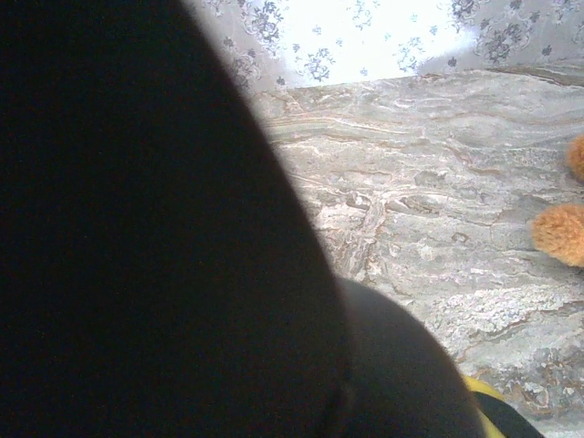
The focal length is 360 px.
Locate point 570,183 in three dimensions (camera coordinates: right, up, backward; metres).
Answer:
(0.275, 0.035, -0.349)

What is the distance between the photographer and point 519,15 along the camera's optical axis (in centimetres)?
42.1

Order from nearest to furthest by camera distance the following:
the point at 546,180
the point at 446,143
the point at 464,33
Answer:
the point at 546,180 → the point at 446,143 → the point at 464,33

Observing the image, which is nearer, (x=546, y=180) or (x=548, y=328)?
(x=548, y=328)

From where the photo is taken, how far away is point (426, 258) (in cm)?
32.7

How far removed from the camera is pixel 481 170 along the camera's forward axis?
14.81 inches

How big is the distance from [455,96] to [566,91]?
12.5 centimetres

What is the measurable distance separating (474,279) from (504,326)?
43 mm

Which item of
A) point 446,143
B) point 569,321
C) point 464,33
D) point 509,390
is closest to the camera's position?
point 509,390

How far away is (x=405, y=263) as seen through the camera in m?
0.328

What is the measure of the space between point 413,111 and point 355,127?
3.00 inches

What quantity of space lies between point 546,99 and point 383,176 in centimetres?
22.7

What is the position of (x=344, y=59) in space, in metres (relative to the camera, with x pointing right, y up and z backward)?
(0.069, 0.214, -0.475)

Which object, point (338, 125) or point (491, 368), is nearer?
point (491, 368)

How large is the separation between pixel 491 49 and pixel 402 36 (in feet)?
0.387

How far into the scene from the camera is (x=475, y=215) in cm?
34.6

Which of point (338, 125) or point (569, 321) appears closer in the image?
point (569, 321)

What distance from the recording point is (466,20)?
42.7cm

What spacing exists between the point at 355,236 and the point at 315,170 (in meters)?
0.102

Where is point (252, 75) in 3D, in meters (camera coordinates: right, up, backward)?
(-0.058, 0.203, -0.500)

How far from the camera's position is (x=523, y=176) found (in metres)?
0.363

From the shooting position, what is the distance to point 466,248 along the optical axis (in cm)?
32.7

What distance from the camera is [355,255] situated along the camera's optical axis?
34.1 centimetres
